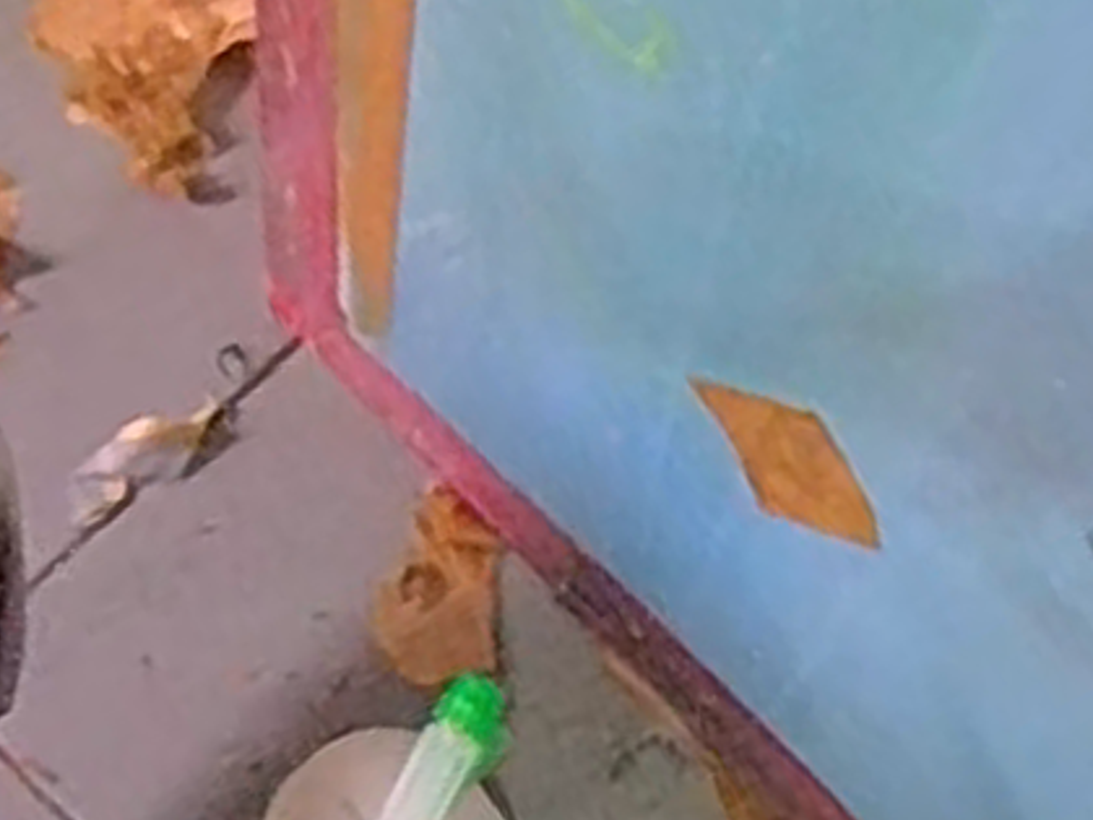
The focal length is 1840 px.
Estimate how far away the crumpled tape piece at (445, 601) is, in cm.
74.7
